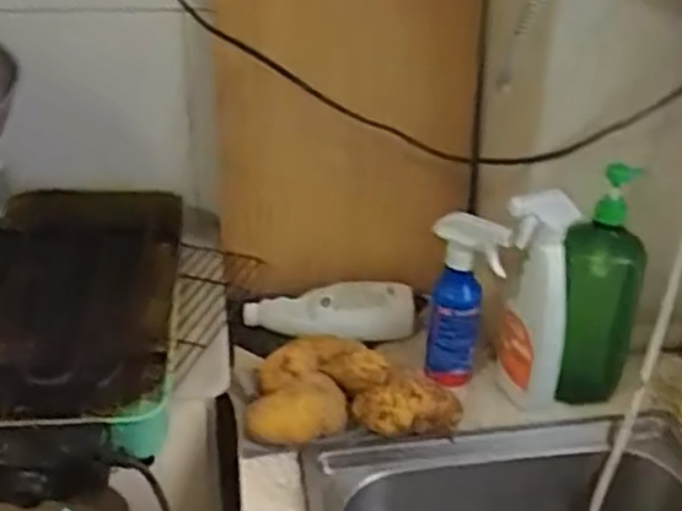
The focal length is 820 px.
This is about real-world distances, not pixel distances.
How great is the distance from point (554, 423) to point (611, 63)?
46.0cm

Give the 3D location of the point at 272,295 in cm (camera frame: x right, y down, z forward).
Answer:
(-8.9, 5.2, 107.3)

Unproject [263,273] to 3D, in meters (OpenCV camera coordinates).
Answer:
(-0.102, 0.023, 1.086)

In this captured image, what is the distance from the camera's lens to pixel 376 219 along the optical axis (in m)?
1.129

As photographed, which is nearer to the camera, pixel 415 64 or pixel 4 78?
pixel 4 78

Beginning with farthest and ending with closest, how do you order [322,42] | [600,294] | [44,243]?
[322,42] → [44,243] → [600,294]

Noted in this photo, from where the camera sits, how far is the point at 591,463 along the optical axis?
35.51 inches

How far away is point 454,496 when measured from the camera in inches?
35.75

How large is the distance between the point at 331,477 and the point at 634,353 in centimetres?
46.8

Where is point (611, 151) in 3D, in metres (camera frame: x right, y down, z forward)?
(0.303, -0.117, 0.905)

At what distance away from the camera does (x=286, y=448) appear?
2.889ft

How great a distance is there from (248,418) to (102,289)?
27.6 centimetres

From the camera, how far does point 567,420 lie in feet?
3.046

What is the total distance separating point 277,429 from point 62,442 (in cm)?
23.5

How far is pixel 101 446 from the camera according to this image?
0.724 metres

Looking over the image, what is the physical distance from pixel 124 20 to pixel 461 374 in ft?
2.006

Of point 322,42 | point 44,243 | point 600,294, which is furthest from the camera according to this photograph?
point 322,42

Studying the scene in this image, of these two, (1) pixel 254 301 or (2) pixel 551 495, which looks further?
(1) pixel 254 301

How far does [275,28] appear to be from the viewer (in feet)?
3.780

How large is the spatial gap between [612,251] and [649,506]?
11.26 inches

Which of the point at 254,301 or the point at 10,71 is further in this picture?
the point at 254,301

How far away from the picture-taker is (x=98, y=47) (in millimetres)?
1111

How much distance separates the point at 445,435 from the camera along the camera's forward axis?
898 millimetres
